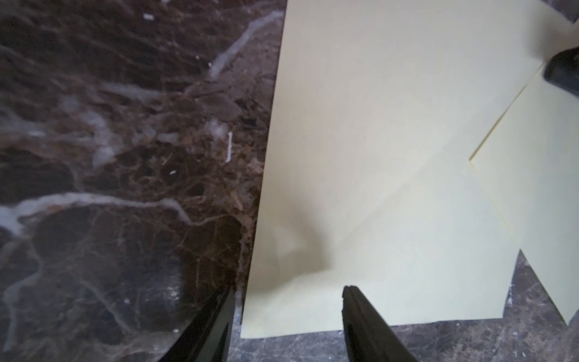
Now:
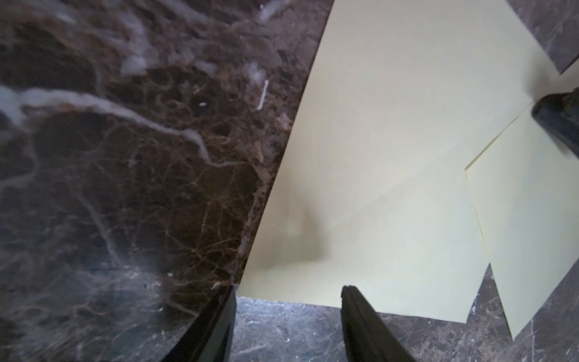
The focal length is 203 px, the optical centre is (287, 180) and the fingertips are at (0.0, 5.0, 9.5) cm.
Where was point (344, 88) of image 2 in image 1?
[311, 115]
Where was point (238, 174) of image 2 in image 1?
[220, 227]
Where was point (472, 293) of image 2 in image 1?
[505, 284]
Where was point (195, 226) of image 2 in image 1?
[190, 283]
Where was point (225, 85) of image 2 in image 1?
[190, 149]
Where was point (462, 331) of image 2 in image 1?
[500, 326]
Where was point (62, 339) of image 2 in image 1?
out of view
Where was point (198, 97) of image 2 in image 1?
[167, 167]
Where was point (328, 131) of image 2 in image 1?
[302, 162]
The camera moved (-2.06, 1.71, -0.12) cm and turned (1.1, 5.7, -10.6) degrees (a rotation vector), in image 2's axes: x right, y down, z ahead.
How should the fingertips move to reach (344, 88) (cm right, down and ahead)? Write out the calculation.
In image 1: (311, 115)
Lens distortion: small
With the camera's turn undone = (311, 115) rotated by (-1.1, -5.7, 10.6) degrees = (302, 123)
Parallax in x = 302 − 344 = -42 px
Pixels from centre = 302 − 287 = 15 px
Depth = (focal length × move right − pixels from centre × move ahead) / parallax = (203 × (-2.06) − 15 × (-0.12)) / (-42) = (-418.18 − (-1.8)) / (-42) = -416.38 / (-42) = 9.9 cm
Right of the camera ≈ 2.8 cm
Down from the camera ≈ -4.2 cm
Offset = (right, down, depth) − fingertips = (2.8, -4.2, 9.9) − (0.0, 5.0, 9.5) = (2.8, -9.2, 0.4) cm
Would closing now pinch that exact spot? no
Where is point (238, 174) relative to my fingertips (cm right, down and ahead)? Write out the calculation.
In image 1: (220, 227)
Lens distortion: small
With the camera's turn undone = (220, 227) rotated by (-1.1, -5.7, 10.6) degrees = (188, 217)
Parallax in x = 188 − 238 = -50 px
Pixels from centre = 188 − 287 = -99 px
Depth = (focal length × move right − pixels from centre × move ahead) / parallax = (203 × (-2.06) − (-99) × (-0.12)) / (-50) = (-418.18 − 11.88) / (-50) = -430.06 / (-50) = 8.6 cm
Right of the camera = (x − centre x) × depth / focal length = (238 − 287) × 8.6 / 203 = -2.1 cm
Down from the camera = (y − centre y) × depth / focal length = (174 − 180) × 8.6 / 203 = -0.3 cm
Offset = (right, down, depth) − fingertips = (-2.1, -0.3, 8.6) − (0.0, 5.0, 9.5) = (-2.1, -5.3, -0.9) cm
Would closing now pinch that exact spot? no
